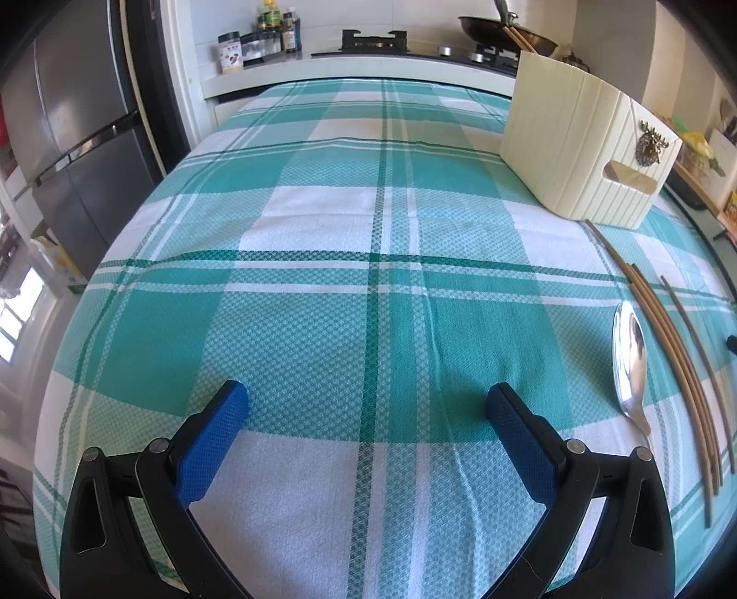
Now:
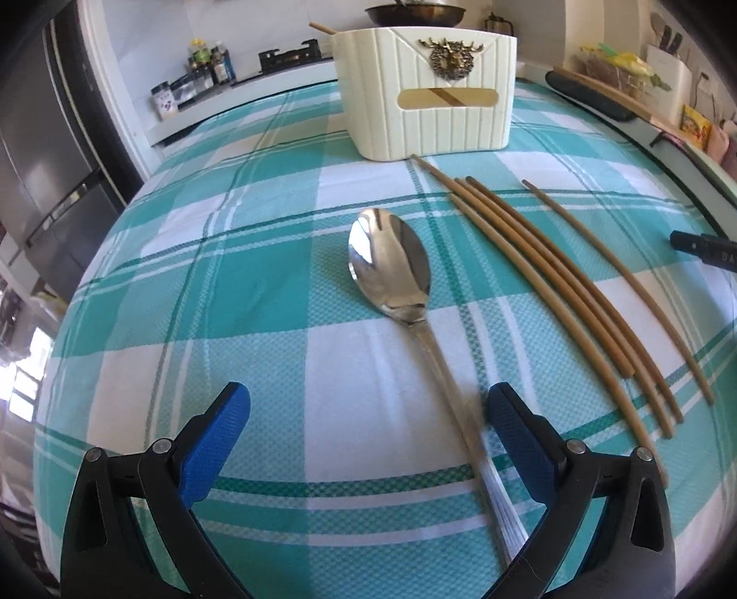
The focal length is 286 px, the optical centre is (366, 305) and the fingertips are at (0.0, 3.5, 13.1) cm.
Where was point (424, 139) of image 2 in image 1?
[600, 208]
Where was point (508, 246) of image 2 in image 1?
[672, 349]
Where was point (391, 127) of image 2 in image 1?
[587, 189]
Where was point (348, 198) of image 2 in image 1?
[557, 259]
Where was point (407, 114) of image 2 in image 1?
[602, 182]
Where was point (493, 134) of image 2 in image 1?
[638, 217]
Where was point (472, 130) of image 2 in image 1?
[629, 210]
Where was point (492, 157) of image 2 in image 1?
[633, 239]
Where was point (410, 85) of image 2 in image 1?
[616, 158]
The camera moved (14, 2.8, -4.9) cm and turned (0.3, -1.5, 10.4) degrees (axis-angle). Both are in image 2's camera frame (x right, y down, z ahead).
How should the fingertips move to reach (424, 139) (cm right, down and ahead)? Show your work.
Same point in image 1: (600, 208)
Lens distortion: too large to triangulate
Depth by eye ≈ 22.0 cm
Right of the camera ≈ 5.2 cm
Down from the camera ≈ -14.8 cm
Offset = (right, down, depth) − fingertips = (5.2, -14.8, 22.0) − (0.0, 3.5, 13.1) = (5.2, -18.3, 8.9) cm
Between the fingers? no
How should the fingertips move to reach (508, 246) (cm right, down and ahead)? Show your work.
Same point in image 1: (672, 349)
Lens distortion: too large to triangulate
Depth by eye ≈ 15.3 cm
Right of the camera ≈ 8.5 cm
Down from the camera ≈ -3.5 cm
Offset = (right, down, depth) − fingertips = (8.5, -3.5, 15.3) − (0.0, 3.5, 13.1) = (8.5, -7.0, 2.2) cm
Between the fingers? no
